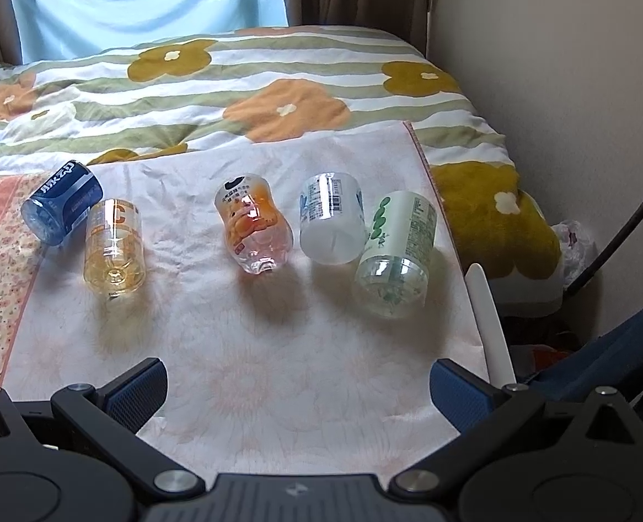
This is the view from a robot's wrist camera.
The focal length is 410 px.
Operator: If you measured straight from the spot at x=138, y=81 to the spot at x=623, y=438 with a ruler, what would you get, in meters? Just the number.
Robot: 1.214
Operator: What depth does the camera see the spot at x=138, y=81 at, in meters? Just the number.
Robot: 0.989
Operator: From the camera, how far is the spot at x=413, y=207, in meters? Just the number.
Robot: 0.361
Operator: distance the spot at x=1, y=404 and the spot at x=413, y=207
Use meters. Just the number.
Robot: 0.341
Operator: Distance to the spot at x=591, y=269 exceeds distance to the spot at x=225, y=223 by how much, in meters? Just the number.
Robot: 0.191
